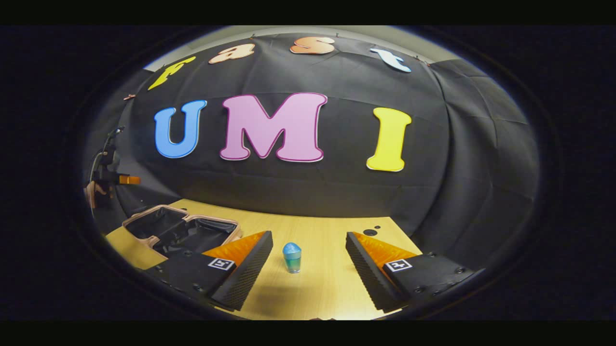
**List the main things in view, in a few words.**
Colourful letters, black cloth, table, open case, small blue-topped object, gripper fingers

**Give the depth of the point at (347,174) relative to the camera.**
0.540 m

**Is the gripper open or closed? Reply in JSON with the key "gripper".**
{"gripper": "open"}

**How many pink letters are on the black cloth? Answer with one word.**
One

**The point at (385,82) and the point at (217,182): which one is nearer to the camera?**
The point at (385,82)

**From the camera's viewpoint, is the bottle at (291,257) closer in than the point at (403,83)? Return a boolean.**
True

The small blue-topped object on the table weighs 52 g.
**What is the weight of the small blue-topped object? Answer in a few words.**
52 g

